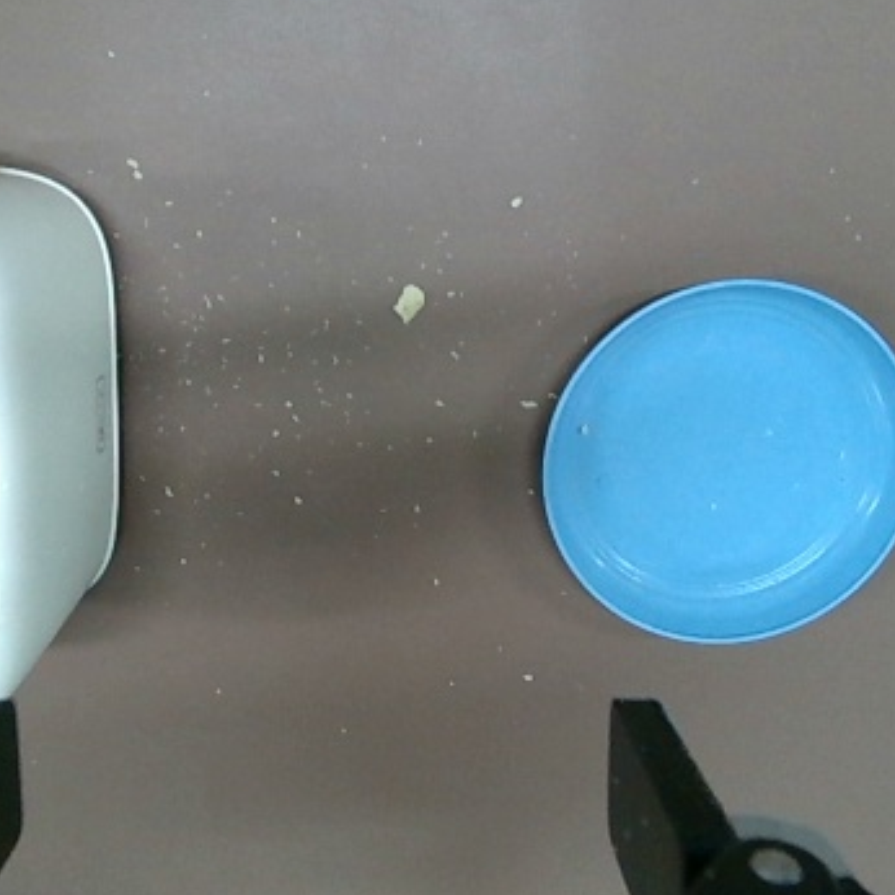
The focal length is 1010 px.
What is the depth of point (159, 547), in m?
0.552
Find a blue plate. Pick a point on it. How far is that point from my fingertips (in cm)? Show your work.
Where the fingertips would meet: pixel (317, 720), depth ≈ 16.4 cm
Blue plate: pixel (738, 435), depth ≈ 53.6 cm
Forward = object depth − fingertip depth = 53.6 − 16.4 = 37.2 cm
Right of the fingertips ≈ 20.2 cm
Down from the fingertips ≈ -1.2 cm
Total distance = √(forward² + right² + down²) = √(37.2² + 20.2² + (-1.2)²) = 42.3 cm
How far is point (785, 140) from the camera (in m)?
0.509
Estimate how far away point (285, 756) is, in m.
0.578
